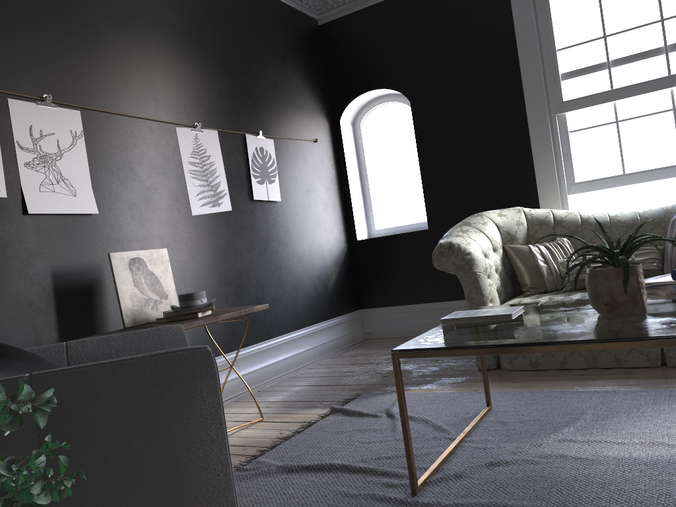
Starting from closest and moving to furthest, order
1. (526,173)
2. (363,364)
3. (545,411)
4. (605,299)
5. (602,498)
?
1. (602,498)
2. (605,299)
3. (545,411)
4. (363,364)
5. (526,173)

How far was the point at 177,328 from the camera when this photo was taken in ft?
6.45

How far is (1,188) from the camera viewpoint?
10.3ft

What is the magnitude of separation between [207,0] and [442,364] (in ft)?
11.5

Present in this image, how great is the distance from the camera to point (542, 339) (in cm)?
199

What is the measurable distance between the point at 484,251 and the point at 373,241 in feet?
6.91

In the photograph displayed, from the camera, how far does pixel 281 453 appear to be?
116 inches

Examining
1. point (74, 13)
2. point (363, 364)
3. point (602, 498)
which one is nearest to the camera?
point (602, 498)

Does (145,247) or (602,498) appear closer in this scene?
(602,498)

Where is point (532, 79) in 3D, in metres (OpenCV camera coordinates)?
(1.73, -1.66, 5.22)

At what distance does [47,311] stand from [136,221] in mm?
882

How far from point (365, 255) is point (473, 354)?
4307mm

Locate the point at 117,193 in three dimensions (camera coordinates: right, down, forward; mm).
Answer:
(-1427, -462, 3783)

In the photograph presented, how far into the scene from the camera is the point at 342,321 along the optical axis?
6.05 metres

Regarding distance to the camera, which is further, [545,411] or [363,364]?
[363,364]

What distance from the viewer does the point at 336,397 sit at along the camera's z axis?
3974 mm

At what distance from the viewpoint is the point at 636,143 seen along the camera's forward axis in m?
4.96

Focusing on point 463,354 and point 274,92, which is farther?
point 274,92

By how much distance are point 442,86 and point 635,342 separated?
4.44m

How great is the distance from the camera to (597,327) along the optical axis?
2056 millimetres

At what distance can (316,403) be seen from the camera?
3875 mm

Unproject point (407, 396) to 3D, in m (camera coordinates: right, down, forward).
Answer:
(0.44, 0.83, 3.69)

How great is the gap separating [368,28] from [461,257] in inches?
125
